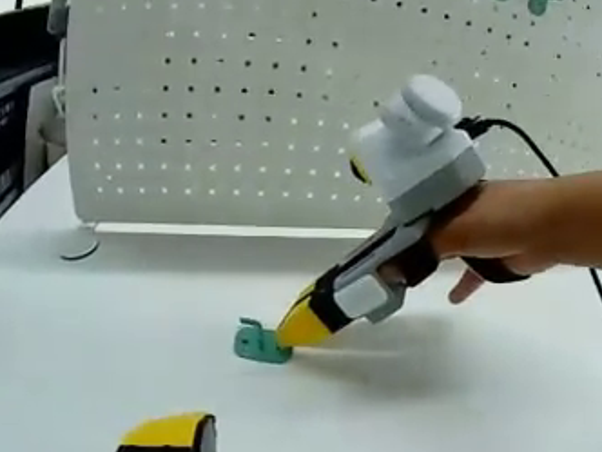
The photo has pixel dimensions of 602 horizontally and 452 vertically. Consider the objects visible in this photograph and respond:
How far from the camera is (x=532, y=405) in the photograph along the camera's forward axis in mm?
228

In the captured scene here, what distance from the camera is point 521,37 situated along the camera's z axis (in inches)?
12.85

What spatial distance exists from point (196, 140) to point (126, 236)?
0.132 m

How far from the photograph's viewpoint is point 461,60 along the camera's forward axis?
0.341 meters

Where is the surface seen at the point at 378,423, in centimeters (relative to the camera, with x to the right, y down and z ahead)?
(4.4, 12.9, 22.4)

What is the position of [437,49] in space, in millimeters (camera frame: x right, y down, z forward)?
(126, -177, 334)

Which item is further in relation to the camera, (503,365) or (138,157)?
(138,157)

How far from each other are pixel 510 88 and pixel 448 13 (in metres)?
0.114

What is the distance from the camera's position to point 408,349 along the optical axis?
28.5 centimetres

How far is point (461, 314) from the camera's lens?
1.062 feet

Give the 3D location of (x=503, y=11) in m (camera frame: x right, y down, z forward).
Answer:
(0.193, -0.229, 0.312)

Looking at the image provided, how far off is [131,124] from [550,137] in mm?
476

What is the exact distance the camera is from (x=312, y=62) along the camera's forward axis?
33.5 centimetres

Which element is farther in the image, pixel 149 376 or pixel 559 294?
pixel 559 294

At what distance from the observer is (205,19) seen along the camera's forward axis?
0.305 meters

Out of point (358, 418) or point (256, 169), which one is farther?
point (256, 169)

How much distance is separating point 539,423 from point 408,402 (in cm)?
10.1

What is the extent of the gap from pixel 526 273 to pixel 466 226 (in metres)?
0.056

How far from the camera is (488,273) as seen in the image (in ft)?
0.774

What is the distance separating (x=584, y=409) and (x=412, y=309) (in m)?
0.178

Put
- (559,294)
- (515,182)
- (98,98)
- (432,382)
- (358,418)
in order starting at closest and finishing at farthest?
1. (515,182)
2. (358,418)
3. (432,382)
4. (98,98)
5. (559,294)

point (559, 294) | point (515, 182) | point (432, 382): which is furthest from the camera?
point (559, 294)

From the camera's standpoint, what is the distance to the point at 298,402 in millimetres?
238
